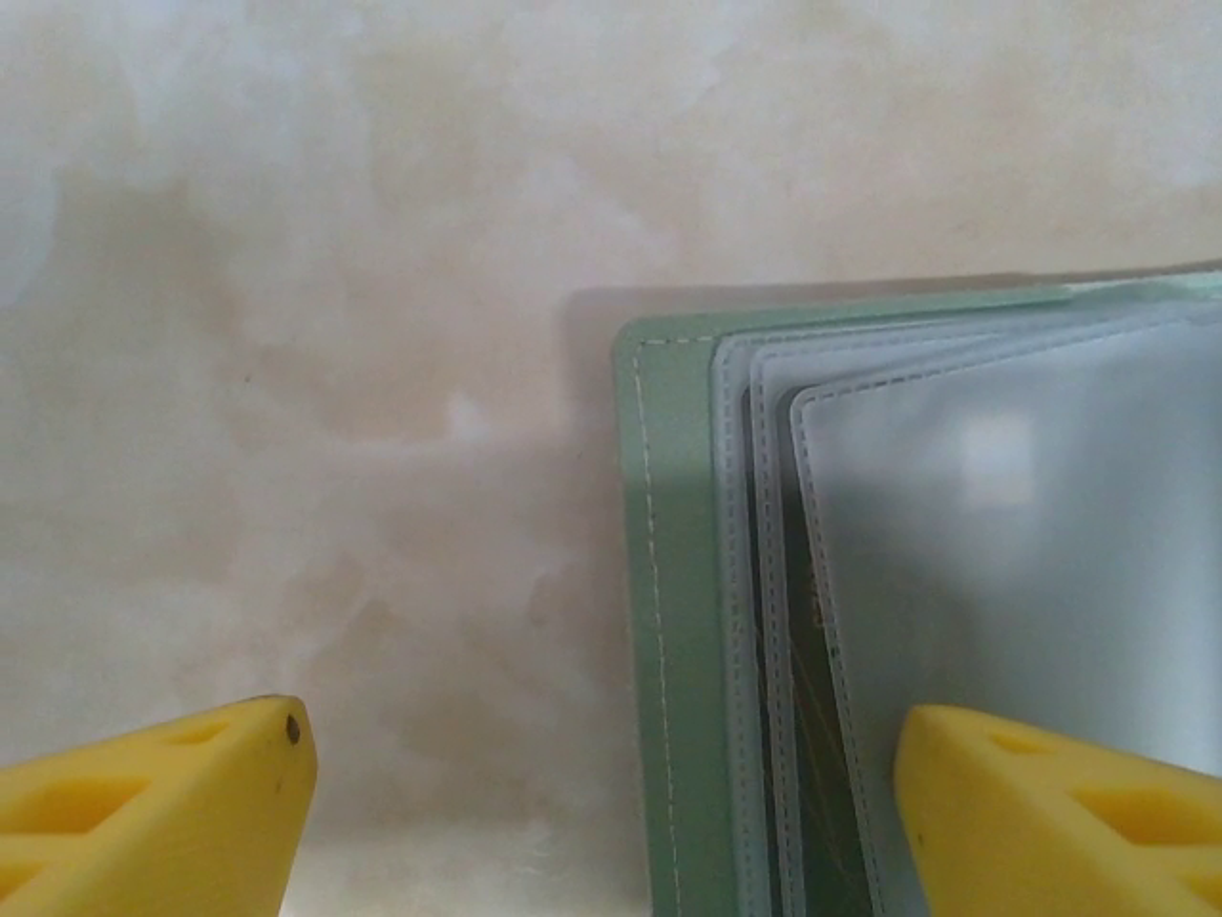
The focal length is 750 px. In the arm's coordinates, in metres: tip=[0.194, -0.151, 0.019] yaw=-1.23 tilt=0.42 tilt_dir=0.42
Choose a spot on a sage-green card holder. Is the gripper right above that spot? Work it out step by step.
Sage-green card holder: at (770, 820)
Where the gripper would land: (607, 706)
Offset right in the picture ~ 0.022 m
Offset up in the picture ~ -0.013 m
Picture right, in the arm's axes = (cos(yaw), sin(yaw)) = (cos(-1.23), sin(-1.23)) = (0.334, -0.942)
Picture up, in the arm's axes = (-sin(yaw), cos(yaw)) = (0.942, 0.334)
Move = offset right * picture right + offset up * picture up = 0.022 * (0.334, -0.942) + (-0.013) * (0.942, 0.334) = (-0.005, -0.025) m
Goal = tip + move = (0.194, -0.151) + (-0.005, -0.025) = (0.189, -0.176) m
Length of the move = sqrt((-0.005)**2 + (-0.025)**2) = 0.025 m
Lined up (within 0.02 m)? 0.025 >= 0.02, so no
